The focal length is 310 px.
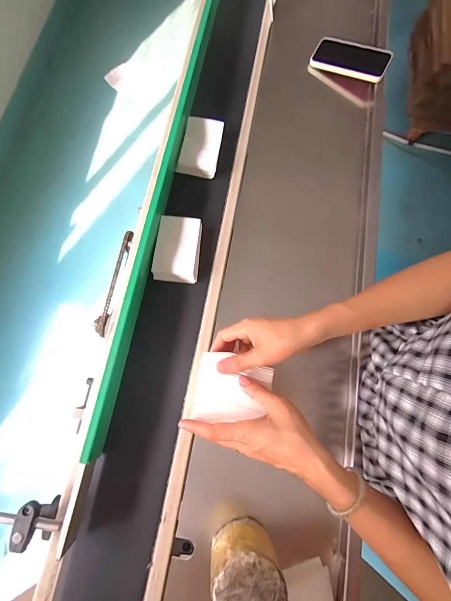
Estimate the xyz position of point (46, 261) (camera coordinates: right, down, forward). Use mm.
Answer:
(-990, -214, 1690)

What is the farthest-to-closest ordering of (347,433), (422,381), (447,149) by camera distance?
(447,149)
(347,433)
(422,381)

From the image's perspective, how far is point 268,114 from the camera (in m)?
0.63

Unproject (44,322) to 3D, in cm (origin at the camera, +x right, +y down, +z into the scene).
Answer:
(-99.6, 12.3, 167.8)

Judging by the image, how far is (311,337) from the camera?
0.37 meters

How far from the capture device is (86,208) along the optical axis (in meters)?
1.73

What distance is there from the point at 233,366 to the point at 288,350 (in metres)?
0.07

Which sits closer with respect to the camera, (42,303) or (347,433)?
(347,433)

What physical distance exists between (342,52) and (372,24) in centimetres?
14.0

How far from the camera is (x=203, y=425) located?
0.37m

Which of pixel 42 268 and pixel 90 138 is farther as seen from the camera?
pixel 90 138

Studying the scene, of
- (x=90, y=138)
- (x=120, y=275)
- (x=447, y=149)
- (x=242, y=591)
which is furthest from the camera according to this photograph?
(x=90, y=138)

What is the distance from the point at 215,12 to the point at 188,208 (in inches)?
19.38

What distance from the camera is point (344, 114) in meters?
0.65

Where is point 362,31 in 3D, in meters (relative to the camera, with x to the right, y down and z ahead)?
(0.326, -0.643, 0.728)

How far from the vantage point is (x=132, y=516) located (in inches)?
17.16

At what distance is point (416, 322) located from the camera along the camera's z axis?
398mm

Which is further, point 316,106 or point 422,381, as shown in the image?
point 316,106

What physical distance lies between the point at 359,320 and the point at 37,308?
68.52 inches

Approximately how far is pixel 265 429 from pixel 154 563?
257mm

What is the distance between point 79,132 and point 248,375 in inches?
101.82

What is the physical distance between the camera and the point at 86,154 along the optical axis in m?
2.28

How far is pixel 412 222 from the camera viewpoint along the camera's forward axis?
1780 millimetres
